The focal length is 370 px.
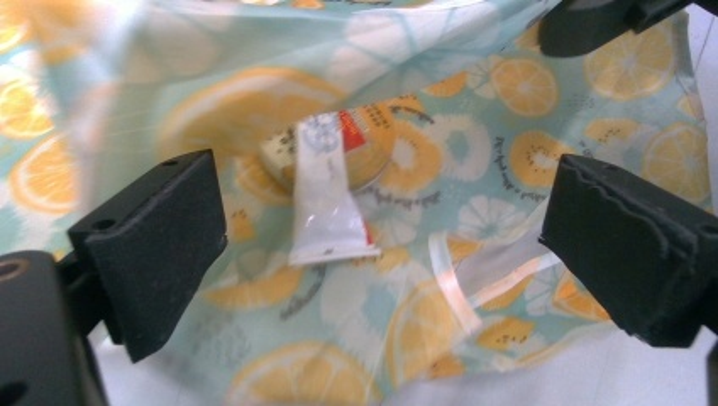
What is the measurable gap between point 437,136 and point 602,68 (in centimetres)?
13.2

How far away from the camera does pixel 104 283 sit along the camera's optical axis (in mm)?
62

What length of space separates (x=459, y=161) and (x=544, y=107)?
0.079m

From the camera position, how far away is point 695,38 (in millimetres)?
324

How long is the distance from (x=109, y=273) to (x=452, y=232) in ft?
0.548

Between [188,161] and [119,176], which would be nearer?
[188,161]

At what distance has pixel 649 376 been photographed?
0.195 meters

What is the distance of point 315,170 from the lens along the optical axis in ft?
0.500

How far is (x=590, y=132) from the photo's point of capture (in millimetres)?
237

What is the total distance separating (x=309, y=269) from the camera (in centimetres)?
13.9

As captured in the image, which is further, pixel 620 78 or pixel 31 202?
pixel 620 78

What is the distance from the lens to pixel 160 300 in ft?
0.236

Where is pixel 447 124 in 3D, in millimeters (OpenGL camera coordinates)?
(55, 49, -227)

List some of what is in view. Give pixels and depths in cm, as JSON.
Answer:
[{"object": "translucent fruit-print plastic bag", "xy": [527, 161], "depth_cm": 22.7}]

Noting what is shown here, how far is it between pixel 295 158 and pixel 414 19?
0.092 meters

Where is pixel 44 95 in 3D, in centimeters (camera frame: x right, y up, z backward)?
(-15.0, 5.2, -17.4)

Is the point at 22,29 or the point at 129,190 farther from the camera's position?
the point at 22,29

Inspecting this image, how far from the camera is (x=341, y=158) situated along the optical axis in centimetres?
15.6
